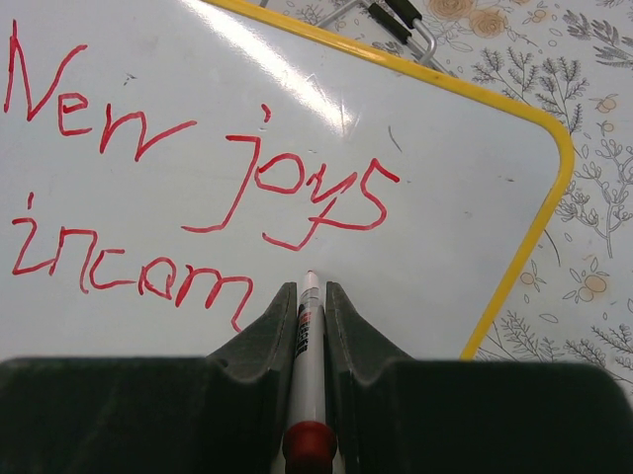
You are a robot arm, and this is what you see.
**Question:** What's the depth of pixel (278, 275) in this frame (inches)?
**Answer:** Roughly 7.8 inches

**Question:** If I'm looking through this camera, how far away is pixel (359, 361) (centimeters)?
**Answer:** Roughly 7.9 centimeters

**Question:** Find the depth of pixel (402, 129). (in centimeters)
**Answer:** Roughly 17.5 centimeters

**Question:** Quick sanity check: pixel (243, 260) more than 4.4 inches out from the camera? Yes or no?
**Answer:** Yes

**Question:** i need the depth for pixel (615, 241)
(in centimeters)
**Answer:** Roughly 26.4 centimeters

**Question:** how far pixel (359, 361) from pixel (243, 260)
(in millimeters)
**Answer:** Roughly 131 millimeters

